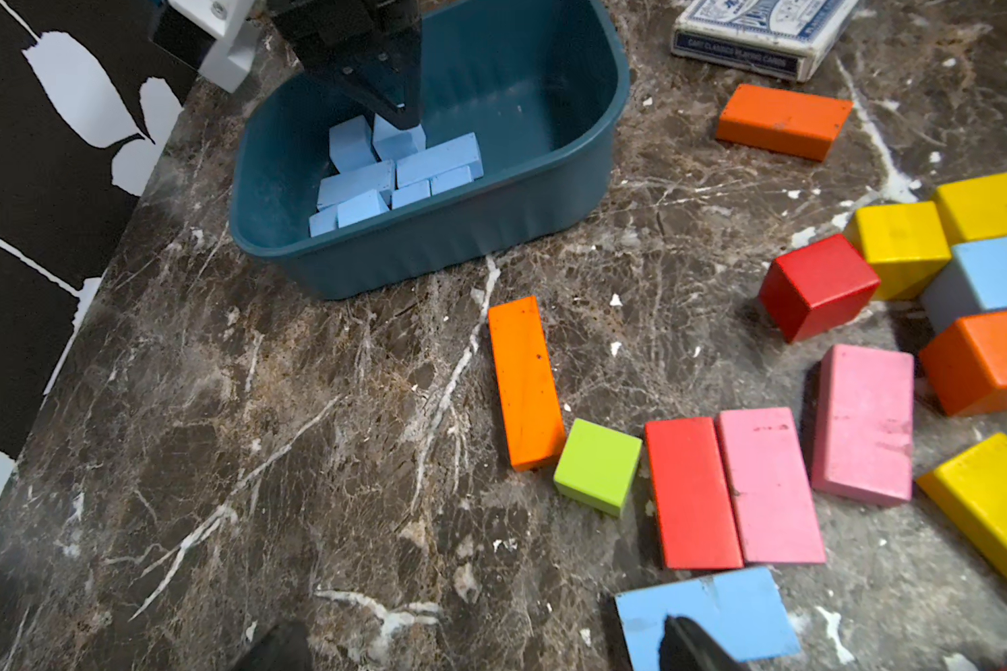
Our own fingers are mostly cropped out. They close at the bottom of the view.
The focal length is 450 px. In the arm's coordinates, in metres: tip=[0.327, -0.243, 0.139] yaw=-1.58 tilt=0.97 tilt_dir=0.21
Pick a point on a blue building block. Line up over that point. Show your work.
Blue building block: at (1001, 273)
Going straight down, the gripper lands at: (563, 628)
Gap right in the image ~ 0.188 m
Gap up in the image ~ 0.119 m
Image right, in the arm's axes = (cos(yaw), sin(yaw)) = (cos(-1.58), sin(-1.58)) = (-0.009, -1.000)
Image up, in the arm's axes = (-sin(yaw), cos(yaw)) = (1.000, -0.009)
Move = gap right * image right + gap up * image up = 0.188 * (-0.009, -1.000) + 0.119 * (1.000, -0.009) = (0.117, -0.189) m
Target = tip + move = (0.327, -0.243) + (0.117, -0.189) = (0.444, -0.432) m
Length of the move = sqrt(0.117**2 + (-0.189)**2) = 0.222 m
Lined up before moving (within 0.02 m)? 0.222 >= 0.02, so no
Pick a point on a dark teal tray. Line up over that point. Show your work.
Dark teal tray: at (525, 60)
Going straight down, the gripper lands at: (563, 628)
Gap right in the image ~ 0.007 m (as if seen from straight overhead; perspective puts the point's pixel left of the landing spot)
Gap up in the image ~ 0.345 m
Image right, in the arm's axes = (cos(yaw), sin(yaw)) = (cos(-1.58), sin(-1.58)) = (-0.009, -1.000)
Image up, in the arm's axes = (-sin(yaw), cos(yaw)) = (1.000, -0.009)
Move = gap right * image right + gap up * image up = 0.007 * (-0.009, -1.000) + 0.345 * (1.000, -0.009) = (0.345, -0.010) m
Target = tip + move = (0.327, -0.243) + (0.345, -0.010) = (0.672, -0.253) m
Length of the move = sqrt(0.345**2 + (-0.010)**2) = 0.345 m
Lined up before moving (within 0.02 m)? 0.345 >= 0.02, so no
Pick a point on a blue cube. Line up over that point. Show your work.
Blue cube: at (400, 144)
Going straight down, the gripper lands at: (563, 628)
Gap right in the image ~ -0.086 m
Gap up in the image ~ 0.290 m
Image right, in the arm's axes = (cos(yaw), sin(yaw)) = (cos(-1.58), sin(-1.58)) = (-0.009, -1.000)
Image up, in the arm's axes = (-sin(yaw), cos(yaw)) = (1.000, -0.009)
Move = gap right * image right + gap up * image up = -0.086 * (-0.009, -1.000) + 0.290 * (1.000, -0.009) = (0.291, 0.083) m
Target = tip + move = (0.327, -0.243) + (0.291, 0.083) = (0.618, -0.160) m
Length of the move = sqrt(0.291**2 + 0.083**2) = 0.303 m
Lined up before moving (within 0.02 m)? 0.303 >= 0.02, so no
